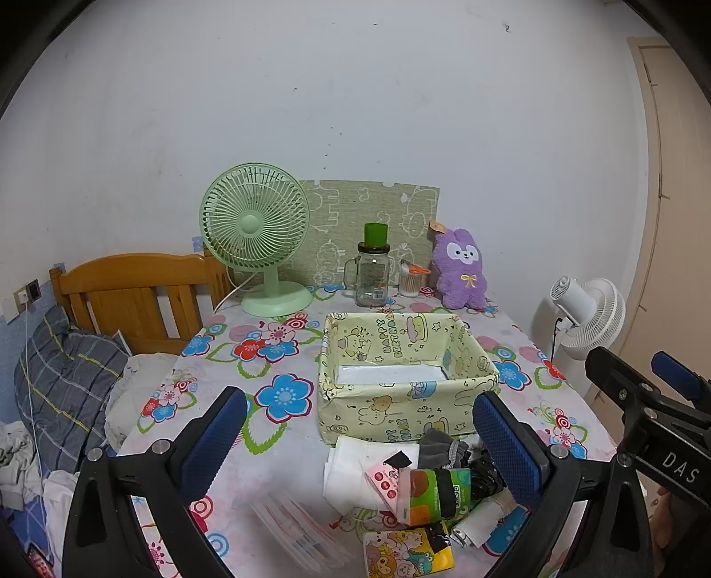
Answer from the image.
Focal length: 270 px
Query: What is the range offset of the spot at pixel column 426, row 531 behind the spot at pixel column 201, row 454, in cm? Format: JSON
Result: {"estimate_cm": 10.4}
Query: Is the distance from the camera to the spot at pixel column 431, row 331 greater than the distance to the spot at pixel column 391, row 130? Format: JSON
Result: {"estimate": false}
Query: what is distance of the spot at pixel column 176, row 184 to the camera
Give it in cm. Format: JSON
Result: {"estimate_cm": 57.5}
Query: Estimate how far from the lens the spot at pixel column 542, row 459 is. Give it in cm. Format: JSON
Result: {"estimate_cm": 5.9}
Query: If I drew a straight line from the spot at pixel column 426, row 531 to the spot at pixel column 176, row 184, how long would it be, in cm? Format: JSON
Result: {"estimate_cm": 87.8}
Query: does the spot at pixel column 201, row 156 sit further than 40 cm away from the lens
Format: JSON
Result: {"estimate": true}
